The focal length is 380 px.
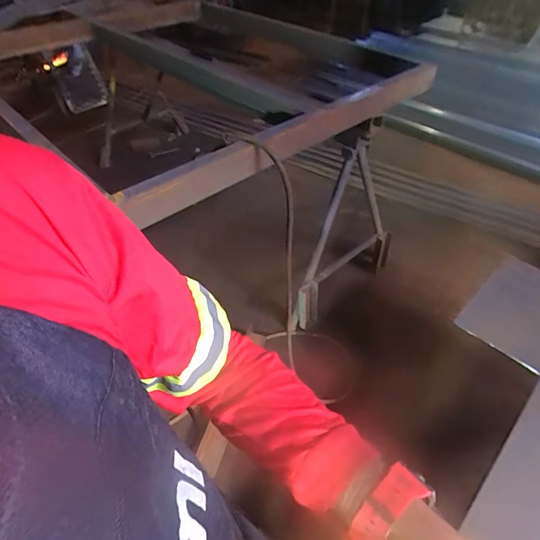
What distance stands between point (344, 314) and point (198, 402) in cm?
190.1

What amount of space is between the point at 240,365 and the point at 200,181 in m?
0.578

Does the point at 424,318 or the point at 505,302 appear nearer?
the point at 505,302

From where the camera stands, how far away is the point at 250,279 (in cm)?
239.4

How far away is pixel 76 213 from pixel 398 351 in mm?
1962

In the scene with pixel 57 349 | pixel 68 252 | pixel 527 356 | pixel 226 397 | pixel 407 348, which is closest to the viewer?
pixel 57 349

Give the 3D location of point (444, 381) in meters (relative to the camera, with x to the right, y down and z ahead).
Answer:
(0.827, 0.528, 1.784)

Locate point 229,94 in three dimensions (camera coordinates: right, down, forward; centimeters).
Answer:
(-12.4, -54.2, 116.2)

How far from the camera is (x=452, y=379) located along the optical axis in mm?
1759

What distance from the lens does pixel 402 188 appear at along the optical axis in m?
2.752

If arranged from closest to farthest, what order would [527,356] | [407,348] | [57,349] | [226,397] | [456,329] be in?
[57,349] → [226,397] → [527,356] → [456,329] → [407,348]

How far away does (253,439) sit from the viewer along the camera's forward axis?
1.097ft

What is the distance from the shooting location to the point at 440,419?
175.4 centimetres

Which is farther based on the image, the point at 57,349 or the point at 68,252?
the point at 68,252

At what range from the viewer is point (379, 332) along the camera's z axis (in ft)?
6.673

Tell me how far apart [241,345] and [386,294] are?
1.809 m

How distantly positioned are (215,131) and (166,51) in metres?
1.444

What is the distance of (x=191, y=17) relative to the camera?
5.548 ft

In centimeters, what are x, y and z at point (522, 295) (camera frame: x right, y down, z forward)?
(88.9, 9.0, 132.6)

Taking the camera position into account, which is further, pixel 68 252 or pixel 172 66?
pixel 172 66

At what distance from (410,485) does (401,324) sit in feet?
5.886

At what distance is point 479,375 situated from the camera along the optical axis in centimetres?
165.8

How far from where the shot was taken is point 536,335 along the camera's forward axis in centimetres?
129.5
